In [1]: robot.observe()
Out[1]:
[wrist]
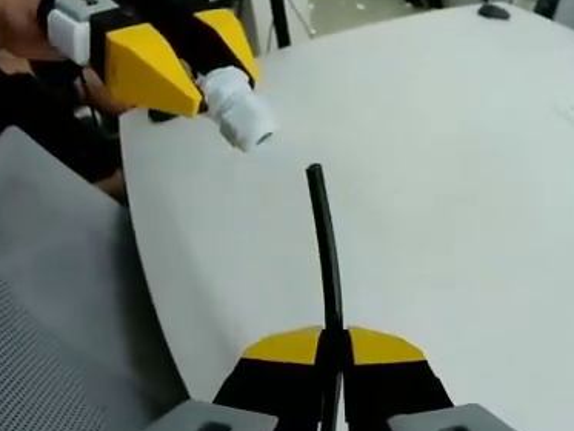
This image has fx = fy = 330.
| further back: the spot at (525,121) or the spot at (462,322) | the spot at (525,121) |
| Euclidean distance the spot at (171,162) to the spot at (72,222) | 15.1cm |
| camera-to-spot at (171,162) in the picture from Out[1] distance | 39.4cm |
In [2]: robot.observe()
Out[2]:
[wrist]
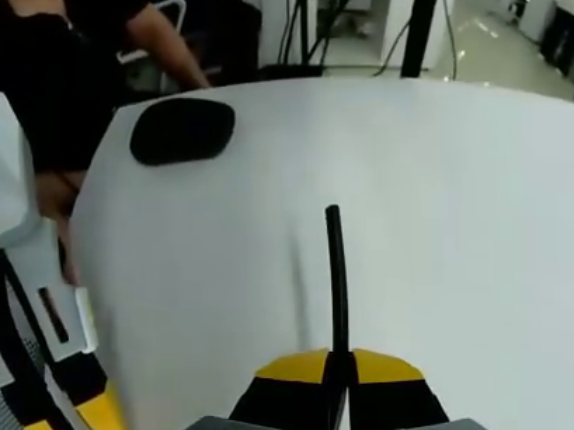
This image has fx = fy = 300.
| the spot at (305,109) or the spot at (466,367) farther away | the spot at (305,109) |
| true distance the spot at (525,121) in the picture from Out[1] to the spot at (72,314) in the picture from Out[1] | 56.5cm |
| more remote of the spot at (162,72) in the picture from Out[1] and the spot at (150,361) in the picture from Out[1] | the spot at (150,361) in the picture from Out[1] |
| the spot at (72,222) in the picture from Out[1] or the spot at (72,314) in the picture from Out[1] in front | the spot at (72,314) in the picture from Out[1] |
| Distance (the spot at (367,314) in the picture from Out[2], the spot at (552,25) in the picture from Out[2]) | 372.7cm |
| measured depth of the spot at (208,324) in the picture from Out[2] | 16.4cm |
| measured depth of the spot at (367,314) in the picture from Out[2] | 16.1cm |
